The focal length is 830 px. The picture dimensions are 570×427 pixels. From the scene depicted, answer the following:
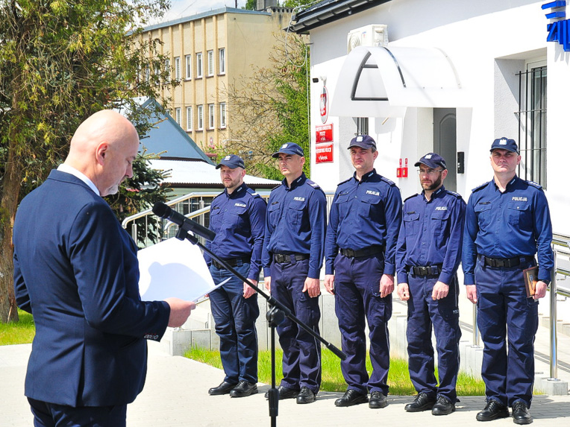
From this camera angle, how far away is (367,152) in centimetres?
721

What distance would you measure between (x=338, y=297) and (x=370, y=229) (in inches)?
27.3

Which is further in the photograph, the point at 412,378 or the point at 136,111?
the point at 136,111

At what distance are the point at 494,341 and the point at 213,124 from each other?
53902 mm

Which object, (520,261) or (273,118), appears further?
(273,118)

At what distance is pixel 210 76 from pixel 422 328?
53.5 meters

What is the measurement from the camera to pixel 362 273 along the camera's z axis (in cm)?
702

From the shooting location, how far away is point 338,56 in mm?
15508

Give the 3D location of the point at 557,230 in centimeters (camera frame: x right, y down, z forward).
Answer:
(328, 21, 1002)

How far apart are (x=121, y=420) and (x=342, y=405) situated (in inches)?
166

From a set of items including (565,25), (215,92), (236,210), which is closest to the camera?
(236,210)

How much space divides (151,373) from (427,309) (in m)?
3.29

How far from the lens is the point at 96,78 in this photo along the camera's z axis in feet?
43.1

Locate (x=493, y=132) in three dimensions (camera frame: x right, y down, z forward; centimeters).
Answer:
(281, -110, 1124)

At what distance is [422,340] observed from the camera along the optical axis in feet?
22.5

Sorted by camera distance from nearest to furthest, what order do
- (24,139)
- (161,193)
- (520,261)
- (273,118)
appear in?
(520,261)
(24,139)
(161,193)
(273,118)

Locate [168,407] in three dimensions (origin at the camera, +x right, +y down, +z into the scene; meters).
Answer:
(-1.00, 1.69, 7.21)

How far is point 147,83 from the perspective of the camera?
1383cm

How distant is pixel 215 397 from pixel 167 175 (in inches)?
350

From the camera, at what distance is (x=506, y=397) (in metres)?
6.50

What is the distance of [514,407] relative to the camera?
250 inches

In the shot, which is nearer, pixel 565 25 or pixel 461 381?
pixel 461 381

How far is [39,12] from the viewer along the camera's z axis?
12.4 m
